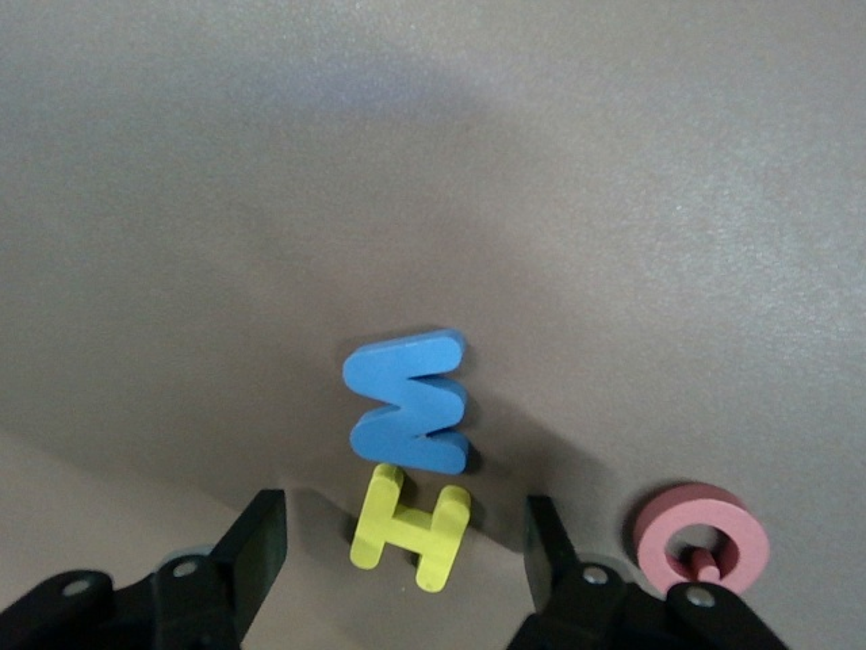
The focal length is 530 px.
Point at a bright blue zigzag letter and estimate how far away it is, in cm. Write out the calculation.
Position in the image: (410, 434)
Opposite edges: (403, 338), (408, 466)
Apparent size = sqrt((408 - 403)**2 + (466 - 338)**2) = 128 px
Real size ~ 3.5 cm
Depth = focal length * real size / apparent size = 530 * 3.5 / 128 = 14.5 cm
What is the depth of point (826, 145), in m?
0.115
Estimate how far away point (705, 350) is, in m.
0.130
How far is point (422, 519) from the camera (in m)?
0.150
